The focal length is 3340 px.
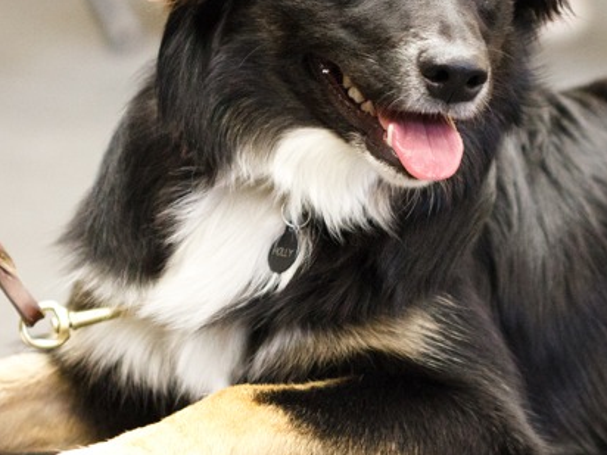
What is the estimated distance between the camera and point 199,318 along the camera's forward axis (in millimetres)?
5269

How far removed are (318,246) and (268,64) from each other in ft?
1.05

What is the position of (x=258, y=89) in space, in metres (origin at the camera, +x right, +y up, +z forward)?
(-0.07, 0.23, 5.45)

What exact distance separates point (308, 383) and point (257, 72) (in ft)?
1.94

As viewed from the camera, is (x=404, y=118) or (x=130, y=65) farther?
(x=130, y=65)

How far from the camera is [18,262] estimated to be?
7882 millimetres

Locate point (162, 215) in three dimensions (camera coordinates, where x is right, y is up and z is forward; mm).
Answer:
(-228, 19, 5412)

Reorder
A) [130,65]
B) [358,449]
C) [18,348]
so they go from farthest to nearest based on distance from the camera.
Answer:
[130,65] → [18,348] → [358,449]

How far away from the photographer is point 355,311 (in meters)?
5.26

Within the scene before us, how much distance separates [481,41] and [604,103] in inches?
45.6

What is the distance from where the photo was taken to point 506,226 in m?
5.83

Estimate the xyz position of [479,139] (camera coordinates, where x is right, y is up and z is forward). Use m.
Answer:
(0.29, 0.15, 5.52)

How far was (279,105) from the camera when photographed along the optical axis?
545cm

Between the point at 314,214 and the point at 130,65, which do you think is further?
the point at 130,65

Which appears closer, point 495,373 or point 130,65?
point 495,373

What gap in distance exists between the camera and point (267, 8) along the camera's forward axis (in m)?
5.44

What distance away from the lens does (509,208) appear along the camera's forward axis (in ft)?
19.2

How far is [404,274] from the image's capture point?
5.34 meters

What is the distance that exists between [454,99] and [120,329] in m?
0.72

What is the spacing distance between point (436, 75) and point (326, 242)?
41 centimetres

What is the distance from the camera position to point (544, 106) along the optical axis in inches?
243

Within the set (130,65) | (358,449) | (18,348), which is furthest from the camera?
(130,65)

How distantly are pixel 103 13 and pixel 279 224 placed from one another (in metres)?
8.12
